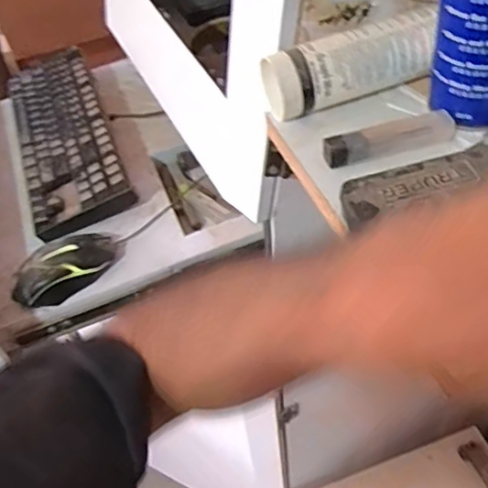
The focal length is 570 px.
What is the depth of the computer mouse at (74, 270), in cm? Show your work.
Opposite edges: (12, 301), (113, 235)
Real size ≈ 12.7 cm
Size in pixels = √((113 − 12)² + (301 − 235)²) = 121 px
Distance = focal length × real size ÷ size in pixels = 570 × 12.7 ÷ 121 = 59.8 cm
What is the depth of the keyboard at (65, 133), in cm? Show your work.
Opposite edges: (28, 65), (90, 226)
Real size ≈ 22.7 cm
Size in pixels = √((90 − 28)² + (226 − 65)²) = 173 px
Distance = focal length × real size ÷ size in pixels = 570 × 22.7 ÷ 173 = 74.8 cm
